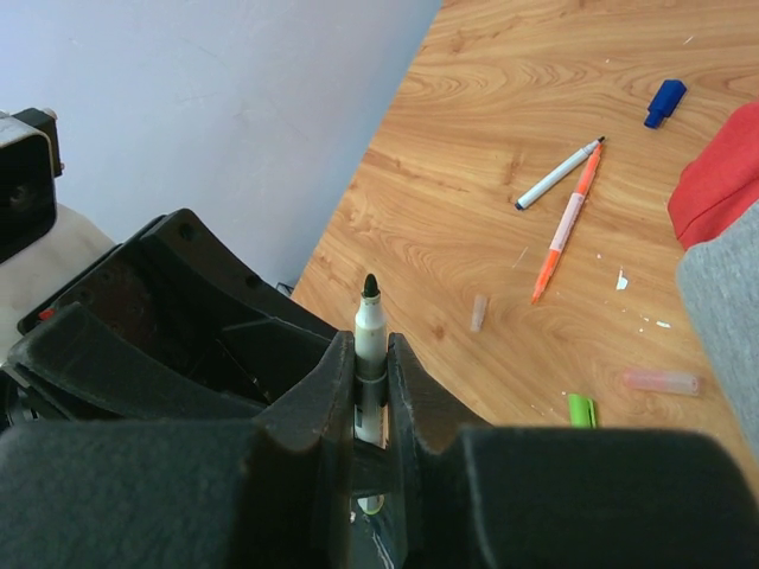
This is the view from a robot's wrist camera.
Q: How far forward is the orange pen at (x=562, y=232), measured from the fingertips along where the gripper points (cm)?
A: approx. 18.0 cm
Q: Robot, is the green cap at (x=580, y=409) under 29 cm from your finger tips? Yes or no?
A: yes
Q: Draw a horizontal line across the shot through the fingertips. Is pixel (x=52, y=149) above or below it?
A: above
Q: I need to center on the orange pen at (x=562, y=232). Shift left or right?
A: right
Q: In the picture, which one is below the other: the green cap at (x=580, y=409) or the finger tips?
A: the green cap at (x=580, y=409)
